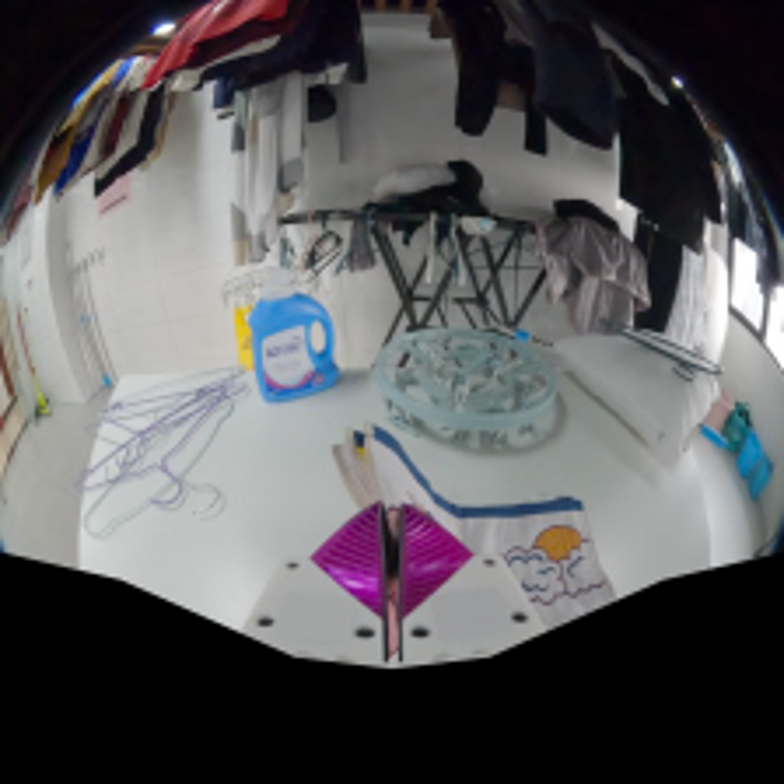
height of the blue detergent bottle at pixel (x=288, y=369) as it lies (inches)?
~8.4 in
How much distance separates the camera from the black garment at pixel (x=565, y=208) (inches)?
~41.9 in
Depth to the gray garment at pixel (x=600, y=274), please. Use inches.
~34.4 in
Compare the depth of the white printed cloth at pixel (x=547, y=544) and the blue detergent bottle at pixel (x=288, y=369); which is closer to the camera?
the white printed cloth
